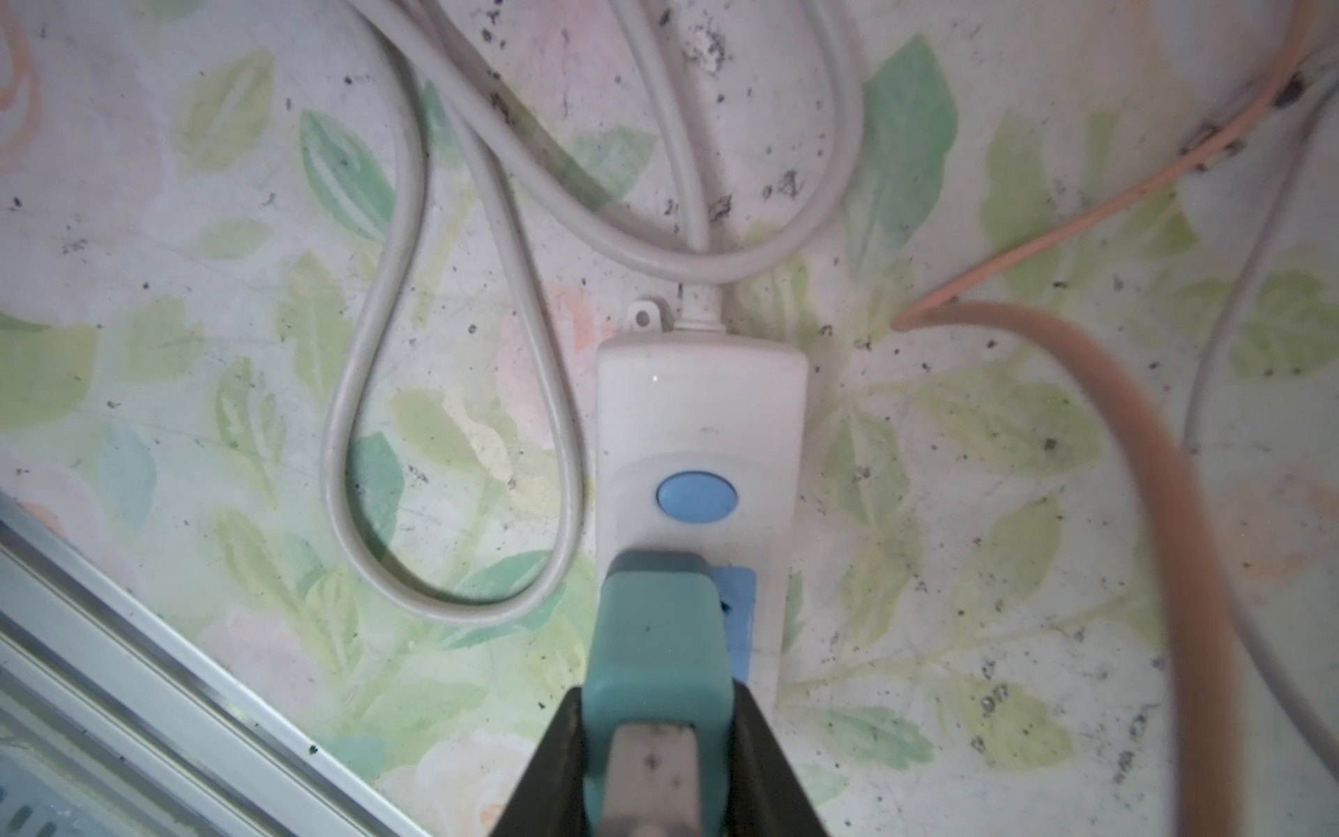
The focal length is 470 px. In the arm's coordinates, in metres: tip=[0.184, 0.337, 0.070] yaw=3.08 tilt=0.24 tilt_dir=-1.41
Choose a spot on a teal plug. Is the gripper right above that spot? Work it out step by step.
Teal plug: at (657, 629)
Spot straight below the gripper: (661, 562)
Offset right in the picture ~ 0.001 m
Offset up in the picture ~ 0.018 m (as if seen from straight overhead; perspective puts the point's pixel below the landing spot)
Picture right, in the arm's axes = (cos(yaw), sin(yaw)) = (cos(3.08), sin(3.08)) = (-0.998, 0.062)
Picture up, in the arm's axes = (-sin(yaw), cos(yaw)) = (-0.062, -0.998)
Move = offset right * picture right + offset up * picture up = 0.001 * (-0.998, 0.062) + 0.018 * (-0.062, -0.998) = (-0.002, -0.018) m
Target = tip + move = (0.184, 0.337) + (-0.002, -0.018) = (0.182, 0.319) m
Length of the move = sqrt((-0.002)**2 + (-0.018)**2) = 0.018 m
Lined up (within 0.02 m)? 0.018 < 0.02, so yes
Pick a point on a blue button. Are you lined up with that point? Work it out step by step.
Blue button: at (695, 496)
Spot straight below the gripper: (661, 562)
Offset right in the picture ~ 0.009 m
Offset up in the picture ~ 0.033 m
Picture right, in the arm's axes = (cos(yaw), sin(yaw)) = (cos(3.08), sin(3.08)) = (-0.998, 0.062)
Picture up, in the arm's axes = (-sin(yaw), cos(yaw)) = (-0.062, -0.998)
Move = offset right * picture right + offset up * picture up = 0.009 * (-0.998, 0.062) + 0.033 * (-0.062, -0.998) = (-0.011, -0.032) m
Target = tip + move = (0.184, 0.337) + (-0.011, -0.032) = (0.173, 0.305) m
Length of the move = sqrt((-0.011)**2 + (-0.032)**2) = 0.034 m
Lined up (within 0.02 m)? 0.034 >= 0.02, so no
